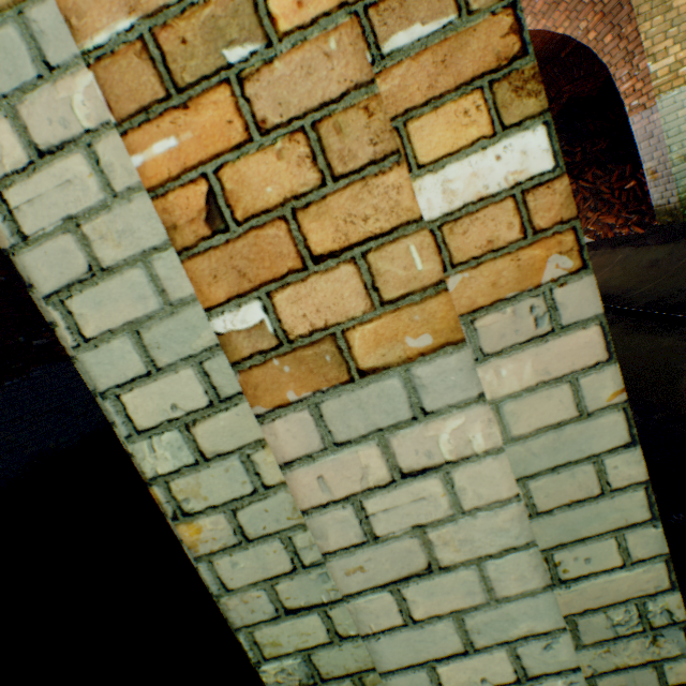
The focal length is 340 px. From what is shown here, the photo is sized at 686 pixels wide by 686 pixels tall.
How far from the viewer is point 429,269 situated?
498 millimetres

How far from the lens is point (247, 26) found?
17.6 inches

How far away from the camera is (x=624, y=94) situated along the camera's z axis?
4.76m

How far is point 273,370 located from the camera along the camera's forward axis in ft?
1.78

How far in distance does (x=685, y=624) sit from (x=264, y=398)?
108 centimetres

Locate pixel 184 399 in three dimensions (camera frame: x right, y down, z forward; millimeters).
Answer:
(-280, 100, 607)

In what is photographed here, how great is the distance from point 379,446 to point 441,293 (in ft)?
0.86

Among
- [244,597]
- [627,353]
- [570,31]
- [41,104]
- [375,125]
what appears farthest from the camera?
[570,31]

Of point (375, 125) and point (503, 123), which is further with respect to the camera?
point (503, 123)

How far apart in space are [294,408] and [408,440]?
0.19m

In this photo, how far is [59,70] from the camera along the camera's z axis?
1.63 ft

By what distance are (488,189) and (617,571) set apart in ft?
2.85

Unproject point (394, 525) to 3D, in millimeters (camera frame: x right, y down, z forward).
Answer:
(89, 313, 587)

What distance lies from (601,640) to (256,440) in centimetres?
93

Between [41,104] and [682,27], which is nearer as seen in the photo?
[41,104]

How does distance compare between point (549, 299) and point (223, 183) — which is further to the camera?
point (549, 299)

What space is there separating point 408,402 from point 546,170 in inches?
18.7

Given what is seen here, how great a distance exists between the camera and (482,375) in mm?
686

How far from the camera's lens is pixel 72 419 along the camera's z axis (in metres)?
5.66

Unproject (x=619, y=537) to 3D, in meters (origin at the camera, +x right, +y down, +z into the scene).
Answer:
(0.60, 0.42, 0.74)

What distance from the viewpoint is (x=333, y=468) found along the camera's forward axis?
57 centimetres

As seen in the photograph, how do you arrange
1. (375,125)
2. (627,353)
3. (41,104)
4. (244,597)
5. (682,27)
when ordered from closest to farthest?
(375,125) → (41,104) → (244,597) → (627,353) → (682,27)

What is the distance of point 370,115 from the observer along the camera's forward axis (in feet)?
1.51
